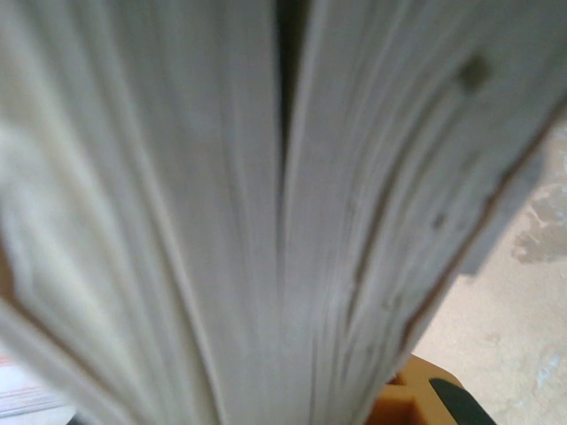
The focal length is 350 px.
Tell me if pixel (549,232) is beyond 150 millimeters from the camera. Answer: yes
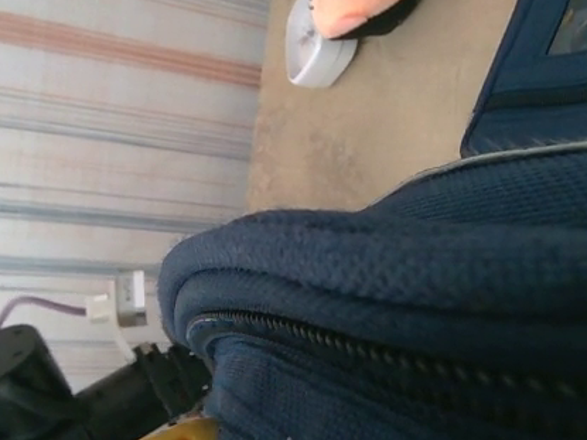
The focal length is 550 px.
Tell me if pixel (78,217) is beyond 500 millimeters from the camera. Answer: yes
